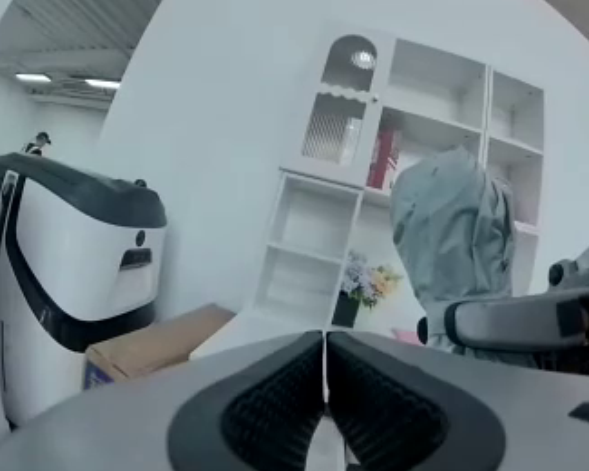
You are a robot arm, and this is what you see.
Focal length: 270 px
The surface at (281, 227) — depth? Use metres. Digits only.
1.073
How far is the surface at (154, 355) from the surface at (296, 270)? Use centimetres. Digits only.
62.8
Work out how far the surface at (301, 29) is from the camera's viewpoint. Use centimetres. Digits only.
114.5
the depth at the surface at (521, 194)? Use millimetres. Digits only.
885
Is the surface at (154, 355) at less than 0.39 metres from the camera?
No
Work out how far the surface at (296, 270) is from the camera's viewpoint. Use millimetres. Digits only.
1130
